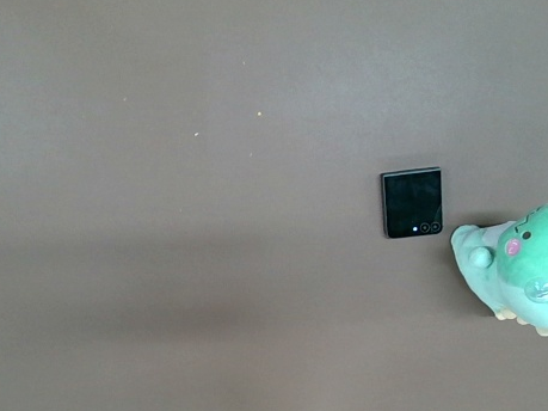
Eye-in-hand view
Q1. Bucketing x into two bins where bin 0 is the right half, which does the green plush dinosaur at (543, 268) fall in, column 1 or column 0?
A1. column 0

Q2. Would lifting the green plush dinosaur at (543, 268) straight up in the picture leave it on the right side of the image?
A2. yes

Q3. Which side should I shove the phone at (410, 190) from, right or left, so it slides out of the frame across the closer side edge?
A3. left

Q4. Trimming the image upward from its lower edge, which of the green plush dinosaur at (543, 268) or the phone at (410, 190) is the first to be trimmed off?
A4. the green plush dinosaur

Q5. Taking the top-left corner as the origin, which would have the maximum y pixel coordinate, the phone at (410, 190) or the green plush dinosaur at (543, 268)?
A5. the green plush dinosaur

